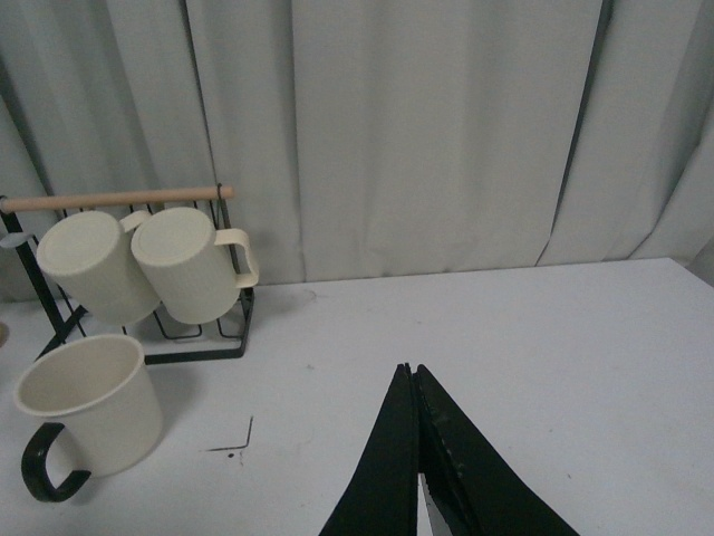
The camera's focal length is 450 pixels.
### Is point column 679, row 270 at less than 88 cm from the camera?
yes

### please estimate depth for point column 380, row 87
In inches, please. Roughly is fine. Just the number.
19

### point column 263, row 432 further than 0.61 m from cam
no

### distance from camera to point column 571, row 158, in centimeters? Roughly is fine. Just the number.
54

